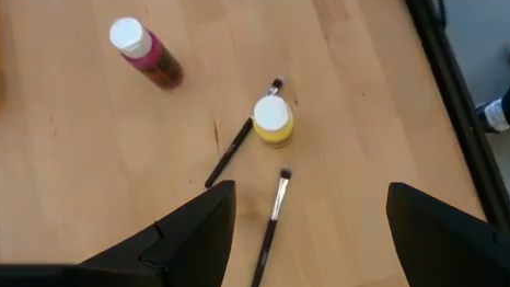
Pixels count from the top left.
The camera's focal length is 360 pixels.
What's the fingertip-to-target distance if the target is the yellow bottle @ (273, 119)? A rough figure will do. Spell it out.
=> sixteen centimetres
